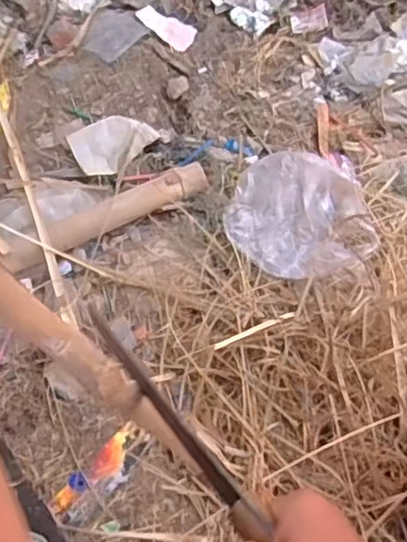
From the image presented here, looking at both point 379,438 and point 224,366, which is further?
point 224,366

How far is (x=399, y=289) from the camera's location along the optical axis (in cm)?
77.2

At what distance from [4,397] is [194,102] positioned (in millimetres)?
615

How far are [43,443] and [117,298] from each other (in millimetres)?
232

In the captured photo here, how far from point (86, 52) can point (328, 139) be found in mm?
522

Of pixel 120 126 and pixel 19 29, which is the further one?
pixel 19 29

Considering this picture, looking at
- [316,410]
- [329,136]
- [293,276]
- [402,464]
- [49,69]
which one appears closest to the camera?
[402,464]

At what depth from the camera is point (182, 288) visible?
0.866 m

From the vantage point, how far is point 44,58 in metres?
1.187

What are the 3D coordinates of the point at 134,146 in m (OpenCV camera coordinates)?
(-0.116, -0.213, 1.013)

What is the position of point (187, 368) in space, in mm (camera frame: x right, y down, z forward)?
(-21, 130, 805)

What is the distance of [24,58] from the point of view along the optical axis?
1.188m

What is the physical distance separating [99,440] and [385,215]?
0.525 metres

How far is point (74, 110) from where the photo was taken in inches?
44.34

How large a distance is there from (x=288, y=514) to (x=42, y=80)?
1.028 m

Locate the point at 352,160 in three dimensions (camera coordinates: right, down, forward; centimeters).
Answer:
(25.3, -18.8, 100.2)

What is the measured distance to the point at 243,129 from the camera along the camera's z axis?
1.043 meters

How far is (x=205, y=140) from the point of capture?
101.8 centimetres

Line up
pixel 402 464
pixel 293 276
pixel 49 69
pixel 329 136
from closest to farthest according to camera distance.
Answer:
pixel 402 464
pixel 293 276
pixel 329 136
pixel 49 69

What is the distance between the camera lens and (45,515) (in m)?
0.663

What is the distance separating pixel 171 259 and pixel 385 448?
0.406 metres

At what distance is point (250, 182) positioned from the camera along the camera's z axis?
2.882ft

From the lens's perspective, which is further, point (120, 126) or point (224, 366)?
point (120, 126)
